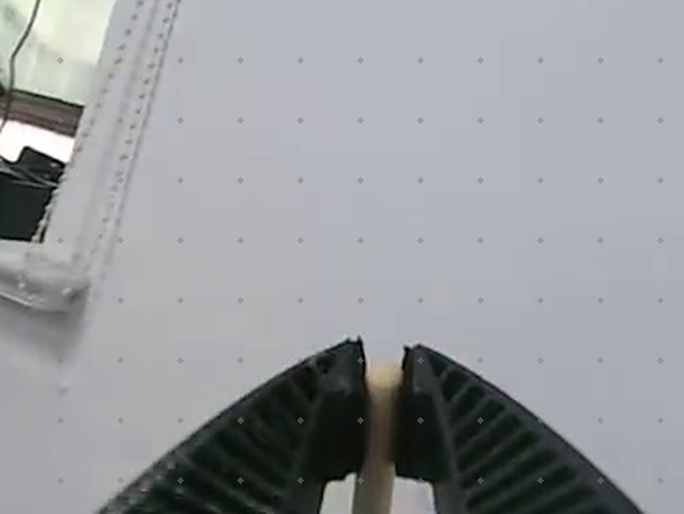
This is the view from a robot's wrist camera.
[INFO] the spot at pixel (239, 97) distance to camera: 62 cm
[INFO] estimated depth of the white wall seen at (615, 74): 49 cm
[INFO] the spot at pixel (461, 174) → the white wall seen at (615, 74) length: 11 cm
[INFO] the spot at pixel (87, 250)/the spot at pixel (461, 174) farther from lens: the spot at pixel (87, 250)
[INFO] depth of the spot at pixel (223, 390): 62 cm
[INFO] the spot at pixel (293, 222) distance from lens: 60 cm
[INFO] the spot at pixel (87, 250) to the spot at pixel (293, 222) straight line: 18 cm
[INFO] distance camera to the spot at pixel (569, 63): 51 cm
